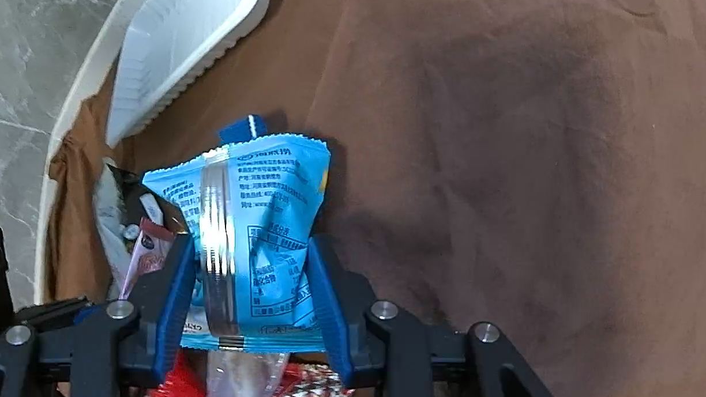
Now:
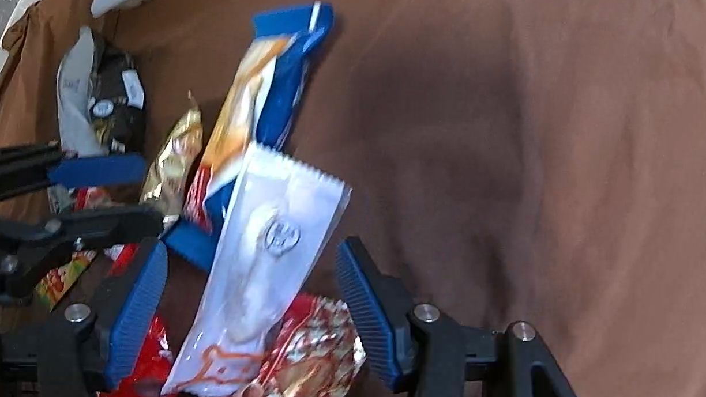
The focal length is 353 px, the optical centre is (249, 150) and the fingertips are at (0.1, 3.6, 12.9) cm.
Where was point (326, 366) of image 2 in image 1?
out of view
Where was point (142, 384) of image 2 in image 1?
out of view
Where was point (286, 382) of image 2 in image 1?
out of view
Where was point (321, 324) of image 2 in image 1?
[308, 386]
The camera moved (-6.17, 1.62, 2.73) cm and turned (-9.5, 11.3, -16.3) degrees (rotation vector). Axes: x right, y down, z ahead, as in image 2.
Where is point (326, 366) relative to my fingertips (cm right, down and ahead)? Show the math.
Match in image 1: out of view, so can't triangulate
Depth by eye ≈ 11.7 cm
Right of the camera ≈ 3.0 cm
Down from the camera ≈ 8.4 cm
From the fingertips = (right, down, depth) − fingertips = (3.0, 8.4, 11.7) − (0.1, 3.6, 12.9) = (2.9, 4.8, -1.2) cm
If I closed now, would that point be between the fingertips? no
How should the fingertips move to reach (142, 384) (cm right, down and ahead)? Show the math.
Match in image 1: out of view, so can't triangulate
Depth by eye ≈ 13.5 cm
Right of the camera ≈ -5.1 cm
Down from the camera ≈ 11.1 cm
From the fingertips = (right, down, depth) − fingertips = (-5.1, 11.1, 13.5) − (0.1, 3.6, 12.9) = (-5.2, 7.5, 0.6) cm
If I closed now, would that point be between the fingertips? no
